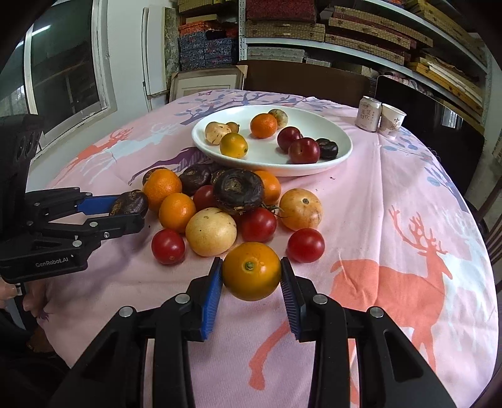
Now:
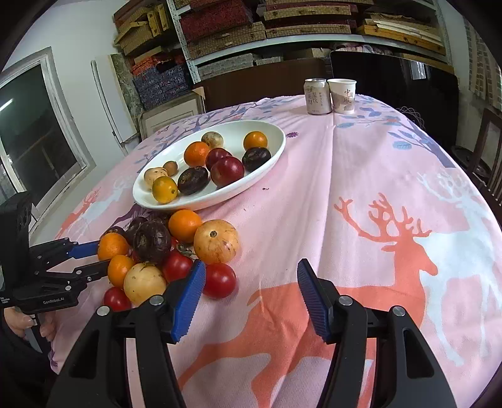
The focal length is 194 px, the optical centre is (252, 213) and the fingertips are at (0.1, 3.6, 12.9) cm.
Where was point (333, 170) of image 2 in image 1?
[384, 182]
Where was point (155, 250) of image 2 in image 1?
[253, 196]
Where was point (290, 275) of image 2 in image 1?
[364, 253]
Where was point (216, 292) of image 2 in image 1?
[304, 256]
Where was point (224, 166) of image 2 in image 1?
[307, 146]
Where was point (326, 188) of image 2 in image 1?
[380, 194]
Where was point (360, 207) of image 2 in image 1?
[404, 219]
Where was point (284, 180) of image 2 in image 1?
[346, 176]
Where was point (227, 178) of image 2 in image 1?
[308, 157]
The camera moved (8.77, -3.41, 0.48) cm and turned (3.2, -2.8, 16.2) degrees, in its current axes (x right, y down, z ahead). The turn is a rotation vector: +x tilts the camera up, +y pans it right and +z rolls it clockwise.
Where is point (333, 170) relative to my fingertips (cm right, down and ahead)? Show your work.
In image 1: (384, 182)
Lens distortion: too large to triangulate
Estimated depth ≈ 22.9 cm
Right of the camera ≈ 10.4 cm
Down from the camera ≈ -5.6 cm
Offset = (right, down, depth) - fingertips = (10.4, -5.6, 22.9) - (0.1, 3.6, 12.9) = (10.3, -9.2, 10.0) cm
Between the fingers? no
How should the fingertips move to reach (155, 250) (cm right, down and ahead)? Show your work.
In image 1: (253, 196)
Lens distortion: too large to triangulate
Estimated depth ≈ 14.6 cm
Right of the camera ≈ -8.1 cm
Down from the camera ≈ 3.0 cm
Offset = (right, down, depth) - fingertips = (-8.1, 3.0, 14.6) - (0.1, 3.6, 12.9) = (-8.2, -0.6, 1.7) cm
Between the fingers? no
